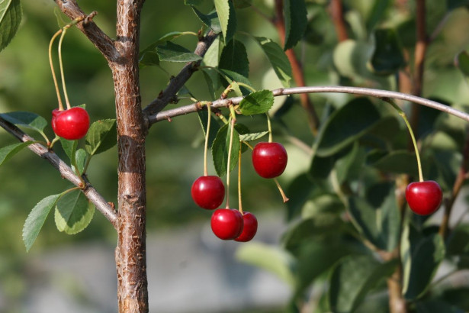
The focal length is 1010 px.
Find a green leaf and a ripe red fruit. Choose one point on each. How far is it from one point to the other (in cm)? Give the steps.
Green leaf: at (419, 260), depth ≈ 67.7 cm
Ripe red fruit: at (70, 123), depth ≈ 47.6 cm
Gap in the image plane ≈ 21.9 cm
Depth gap = 67.7 - 47.6 = 20.1 cm
Total distance = sqrt(gap in the image plane^2 + depth gap^2) = sqrt(21.9^2 + 20.1^2) = 29.7 cm
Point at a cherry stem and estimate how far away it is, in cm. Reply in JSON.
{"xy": [229, 149], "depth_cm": 47.6}
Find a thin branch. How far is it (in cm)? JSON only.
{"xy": [180, 77], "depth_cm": 51.6}
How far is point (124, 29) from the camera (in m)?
0.48
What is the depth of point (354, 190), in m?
0.77
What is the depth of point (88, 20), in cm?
46.2
